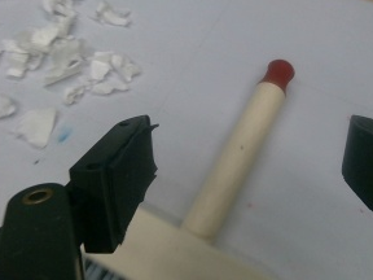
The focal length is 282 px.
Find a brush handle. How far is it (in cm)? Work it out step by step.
Pixel: (244, 144)
Endpoints: (227, 142), (256, 157)
Size in the image = √((256 - 227)² + (157 - 142)²) = 33 px
Physical size ≈ 2.3 cm
Depth = focal length · physical size / size in the image = 282 · 2.3 / 33 = 19.7 cm
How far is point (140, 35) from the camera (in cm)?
24.1
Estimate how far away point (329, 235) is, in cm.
17.2
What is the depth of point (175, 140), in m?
0.19
